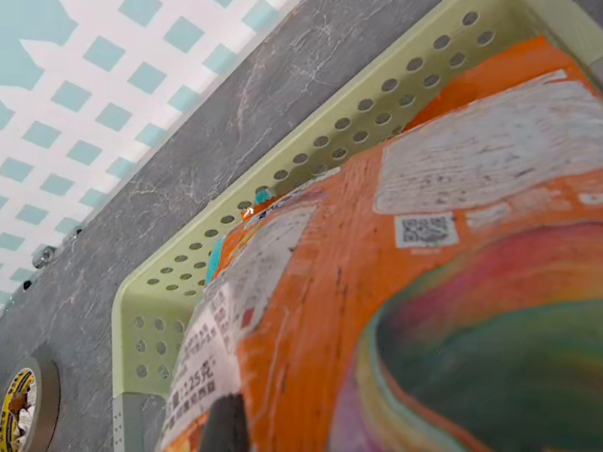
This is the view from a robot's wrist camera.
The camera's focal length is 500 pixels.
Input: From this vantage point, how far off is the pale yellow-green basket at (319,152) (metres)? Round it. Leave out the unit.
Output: 0.27
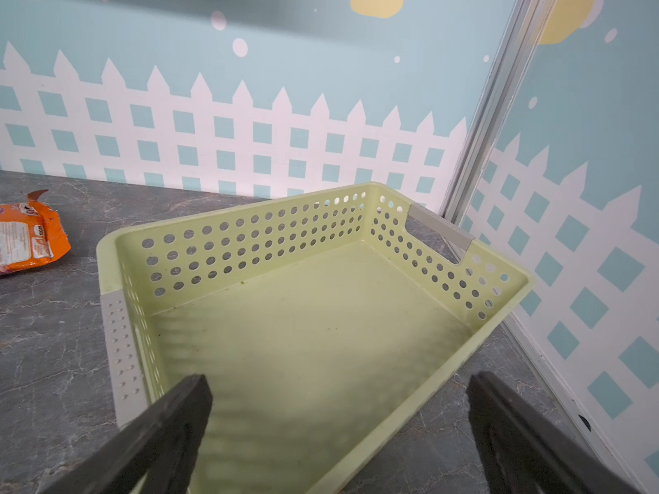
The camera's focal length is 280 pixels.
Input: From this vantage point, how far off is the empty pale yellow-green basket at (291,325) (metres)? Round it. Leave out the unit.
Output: 0.27
